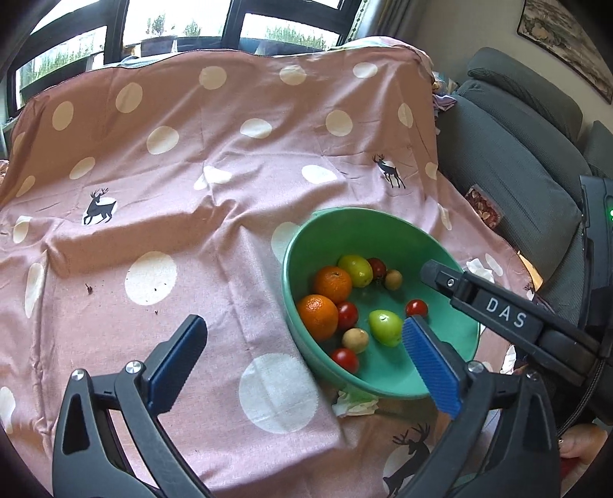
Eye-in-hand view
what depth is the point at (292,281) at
205 millimeters
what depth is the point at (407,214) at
434 millimeters
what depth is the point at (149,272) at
224 millimeters
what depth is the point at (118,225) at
214 millimeters
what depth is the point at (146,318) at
191 millimeters
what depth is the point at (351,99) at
488 millimeters
